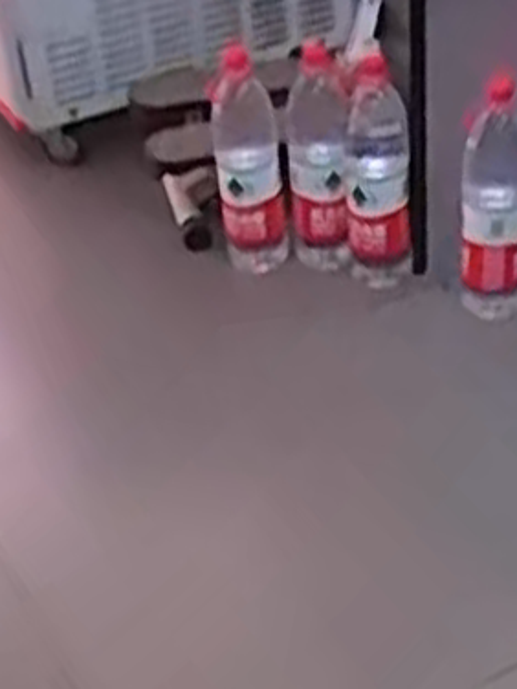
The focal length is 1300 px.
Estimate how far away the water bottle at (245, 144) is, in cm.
181.2
